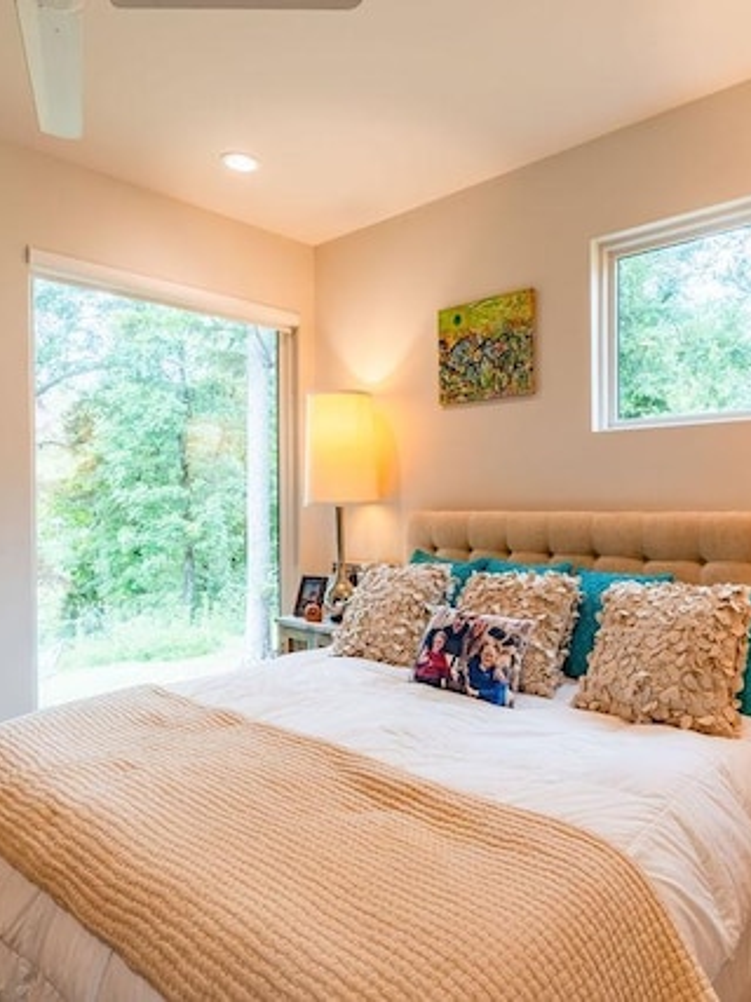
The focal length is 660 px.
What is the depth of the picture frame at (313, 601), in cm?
349.2
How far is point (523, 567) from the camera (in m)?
2.580
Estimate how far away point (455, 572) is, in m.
2.702
